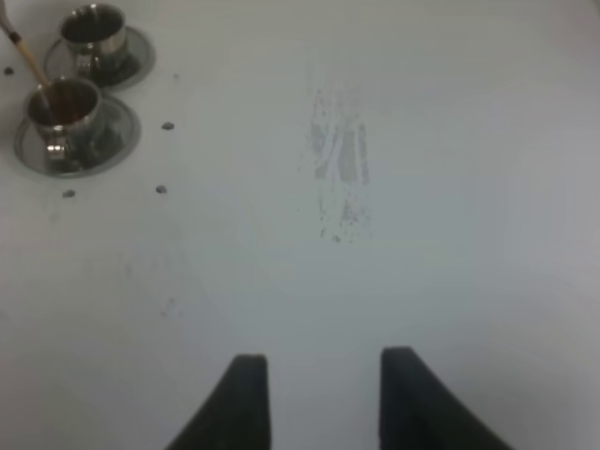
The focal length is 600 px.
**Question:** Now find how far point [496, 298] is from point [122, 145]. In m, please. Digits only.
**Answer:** 0.30

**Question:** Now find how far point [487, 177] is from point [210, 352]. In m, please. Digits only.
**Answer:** 0.24

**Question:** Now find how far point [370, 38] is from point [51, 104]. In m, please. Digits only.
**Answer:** 0.28

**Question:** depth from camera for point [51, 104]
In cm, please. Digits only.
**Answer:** 46

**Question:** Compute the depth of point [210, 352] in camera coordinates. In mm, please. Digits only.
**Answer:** 367

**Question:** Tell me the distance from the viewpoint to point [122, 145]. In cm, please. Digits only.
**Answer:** 47

